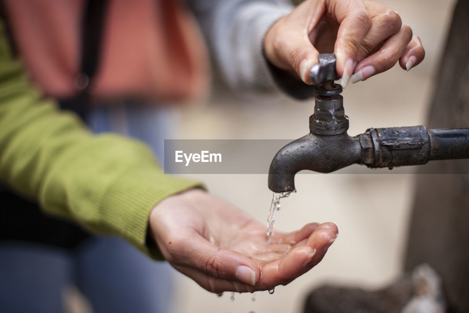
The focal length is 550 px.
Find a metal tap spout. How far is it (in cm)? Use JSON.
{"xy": [311, 157], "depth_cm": 43.2}
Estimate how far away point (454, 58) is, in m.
0.543
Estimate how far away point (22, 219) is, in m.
0.629
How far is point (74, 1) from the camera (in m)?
0.625
